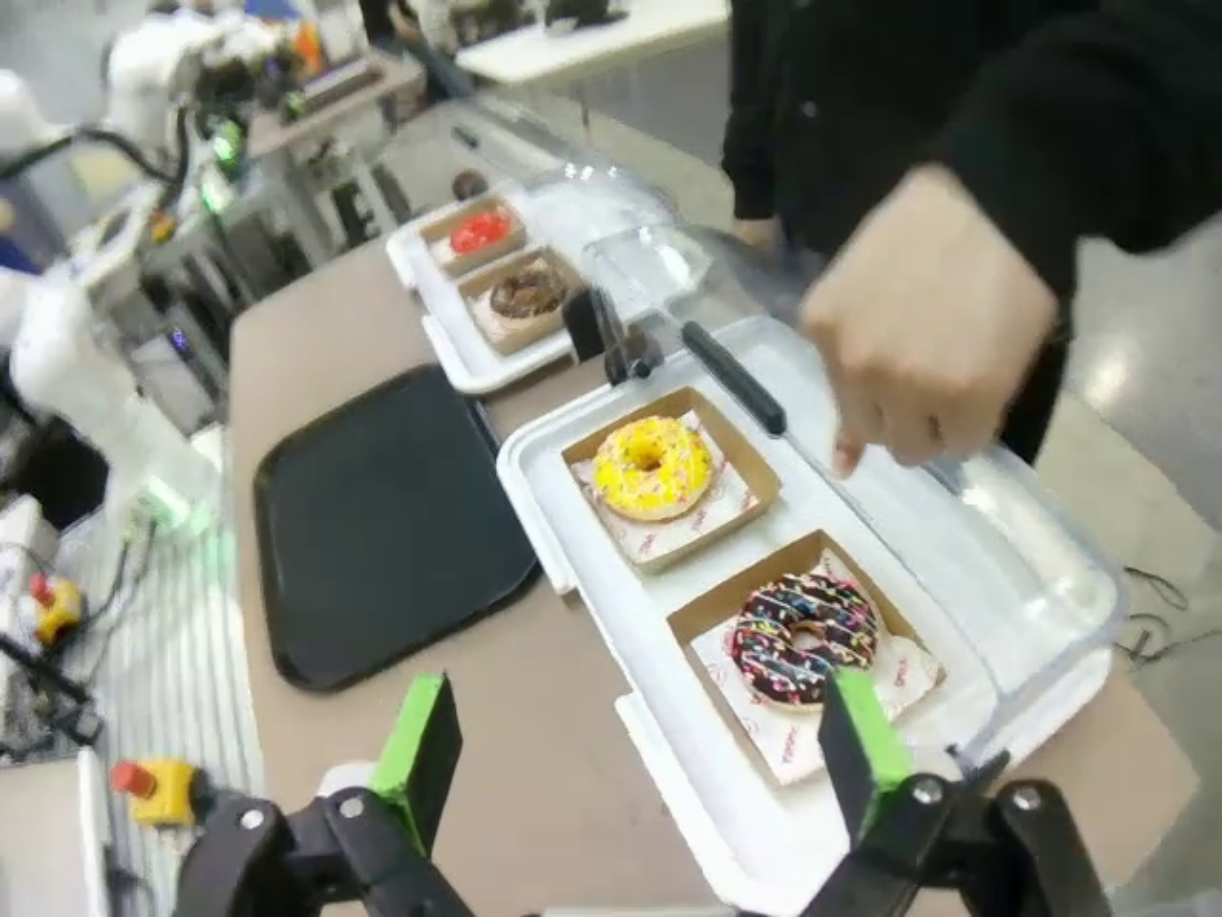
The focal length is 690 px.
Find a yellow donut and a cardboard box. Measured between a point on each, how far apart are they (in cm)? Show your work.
Yellow donut: pixel (652, 467), depth ≈ 55.4 cm
Cardboard box: pixel (680, 402), depth ≈ 58.9 cm
Offset in the image plane ≈ 6.2 cm
Depth offset = 58.9 - 55.4 = 3.5 cm
Straight-line distance = √(offset in the image plane² + depth offset²) = √(6.2² + 3.5²) = 7.1 cm
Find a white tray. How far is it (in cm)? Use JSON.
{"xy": [783, 835], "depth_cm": 36.3}
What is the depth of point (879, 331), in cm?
23.9
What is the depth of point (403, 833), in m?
0.09
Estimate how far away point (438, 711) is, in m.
0.13
